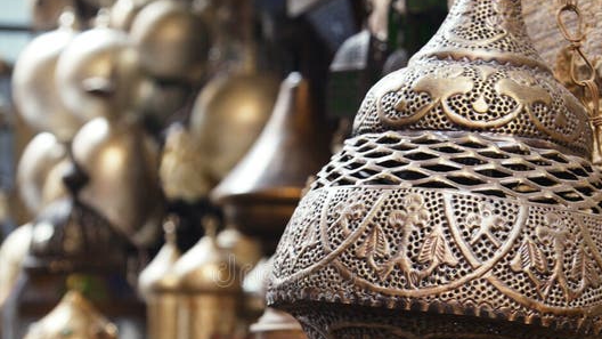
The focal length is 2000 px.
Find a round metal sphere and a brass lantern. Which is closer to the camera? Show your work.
Round metal sphere: pixel (121, 176), depth ~ 400.1 cm
Brass lantern: pixel (466, 227), depth ~ 125.4 cm
Depths: 125.4 < 400.1
Answer: brass lantern
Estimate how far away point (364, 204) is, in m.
1.281
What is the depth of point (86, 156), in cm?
395.6
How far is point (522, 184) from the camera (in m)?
1.280
